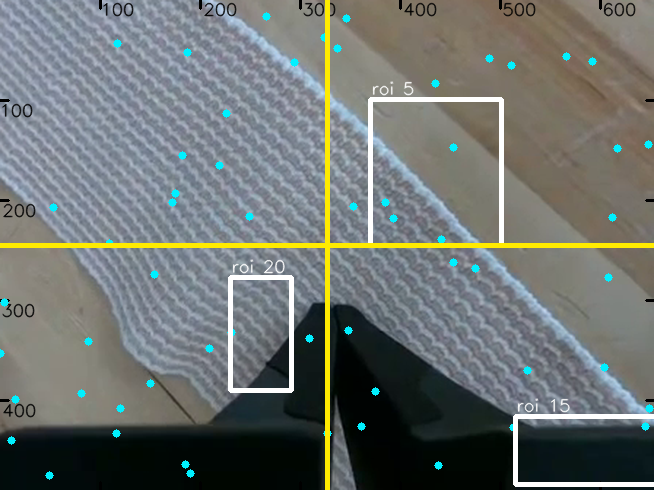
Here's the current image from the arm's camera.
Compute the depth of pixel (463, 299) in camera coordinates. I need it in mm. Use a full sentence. The photo places pixel (463, 299) at a depth of 103 mm.
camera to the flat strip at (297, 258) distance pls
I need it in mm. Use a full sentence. The z-distance from the camera to the flat strip at (297, 258) is 110 mm.
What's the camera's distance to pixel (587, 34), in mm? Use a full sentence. The distance from the camera to pixel (587, 34) is 96 mm.
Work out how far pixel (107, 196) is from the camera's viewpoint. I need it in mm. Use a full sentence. Pixel (107, 196) sits 120 mm from the camera.
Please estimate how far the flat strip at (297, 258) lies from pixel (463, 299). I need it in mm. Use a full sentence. The direct distance between the flat strip at (297, 258) and pixel (463, 299) works out to 38 mm.
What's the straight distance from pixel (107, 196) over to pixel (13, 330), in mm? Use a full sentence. The estimated distance from pixel (13, 330) to pixel (107, 196) is 51 mm.
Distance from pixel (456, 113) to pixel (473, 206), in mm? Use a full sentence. The distance separating pixel (473, 206) and pixel (456, 113) is roughly 20 mm.
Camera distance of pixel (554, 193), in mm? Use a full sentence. The camera depth at pixel (554, 193) is 99 mm.
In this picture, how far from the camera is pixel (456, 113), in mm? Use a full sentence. Relative to the camera, pixel (456, 113) sits at a depth of 102 mm.
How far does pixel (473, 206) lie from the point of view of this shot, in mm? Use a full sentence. From where the picture was taken, pixel (473, 206) is about 102 mm away.
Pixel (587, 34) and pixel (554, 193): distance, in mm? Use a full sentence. The 3D distance between pixel (587, 34) and pixel (554, 193) comes to 31 mm.
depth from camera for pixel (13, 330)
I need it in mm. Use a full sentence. Seen from the camera, pixel (13, 330) lies at a depth of 130 mm.
